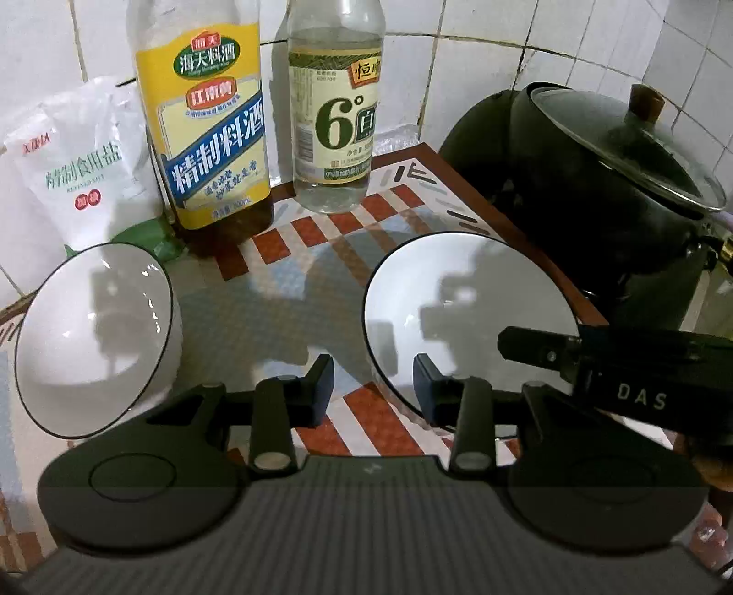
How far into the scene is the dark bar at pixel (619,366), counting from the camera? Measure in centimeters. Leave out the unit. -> 10.1
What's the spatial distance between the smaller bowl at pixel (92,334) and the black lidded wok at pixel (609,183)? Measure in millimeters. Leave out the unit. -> 399
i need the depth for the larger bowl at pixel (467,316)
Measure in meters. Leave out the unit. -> 0.207
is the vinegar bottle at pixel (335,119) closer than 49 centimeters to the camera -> Yes.
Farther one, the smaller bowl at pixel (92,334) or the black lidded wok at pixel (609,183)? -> black lidded wok
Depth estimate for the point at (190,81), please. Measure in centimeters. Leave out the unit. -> 14.2
